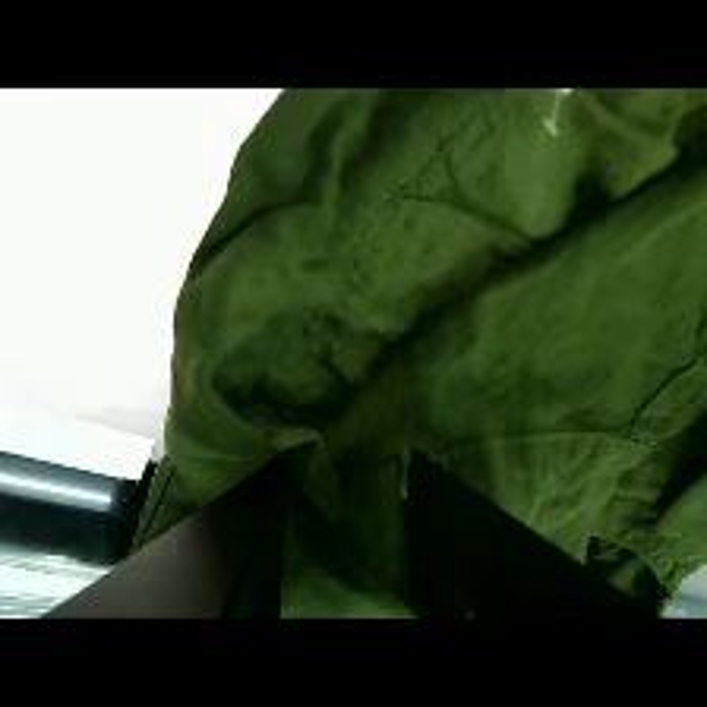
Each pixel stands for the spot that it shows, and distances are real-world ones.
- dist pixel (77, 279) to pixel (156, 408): 0.039 m.
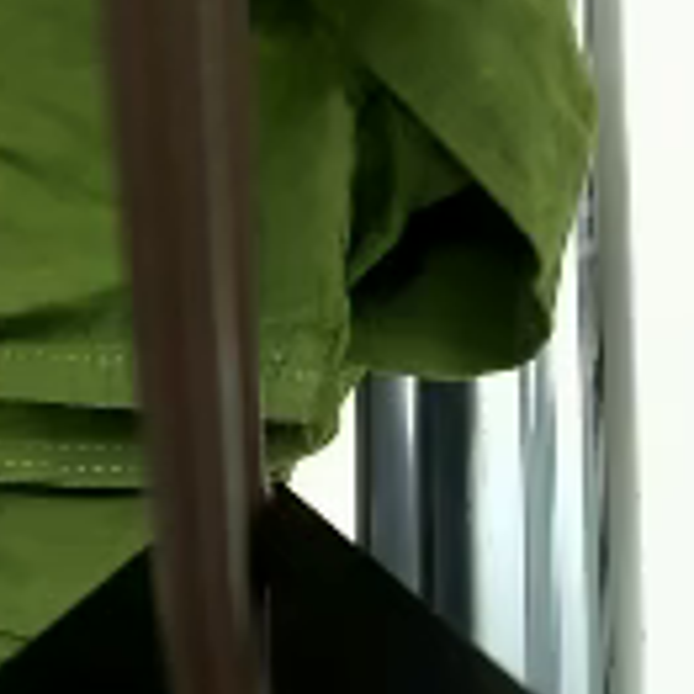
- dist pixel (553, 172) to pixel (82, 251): 0.084 m.
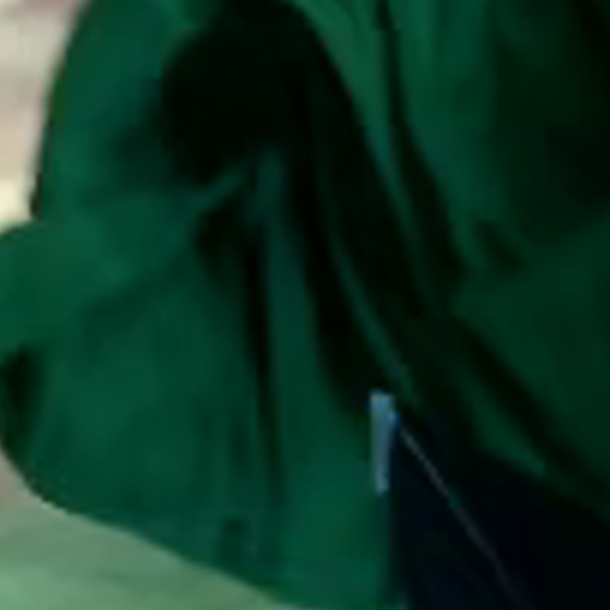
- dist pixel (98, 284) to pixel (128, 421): 0.037 m.
